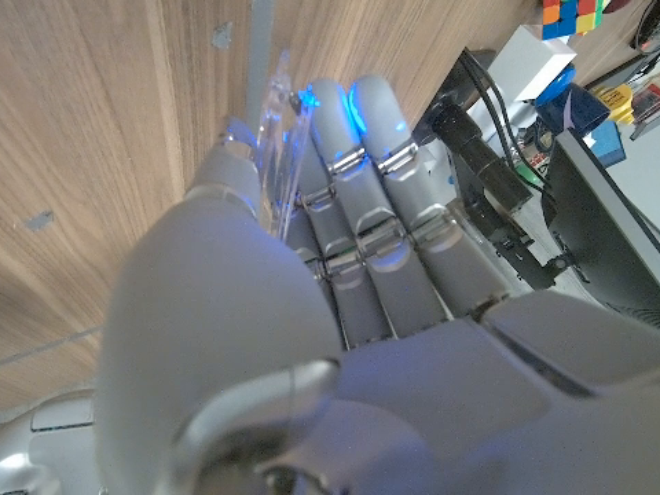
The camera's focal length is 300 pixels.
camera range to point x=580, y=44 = 63.4 cm
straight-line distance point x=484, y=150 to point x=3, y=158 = 53.8 cm
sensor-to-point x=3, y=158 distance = 20.4 cm
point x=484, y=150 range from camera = 47.2 cm
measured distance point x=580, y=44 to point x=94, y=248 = 85.3 cm
